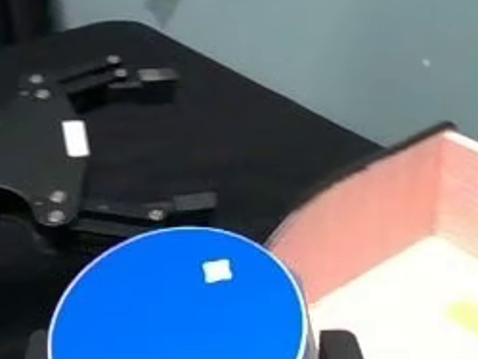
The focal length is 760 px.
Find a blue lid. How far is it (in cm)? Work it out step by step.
Position in the image: (176, 335)
Edges: (50, 335), (304, 335)
Apparent span = 304 − 50 = 254 px
Physical span ≈ 4.6 cm
Distance = focal length × physical span / apparent span = 760 × 4.6 / 254 = 13.8 cm
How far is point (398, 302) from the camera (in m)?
0.307
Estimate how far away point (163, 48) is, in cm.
77.0
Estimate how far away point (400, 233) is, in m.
0.326
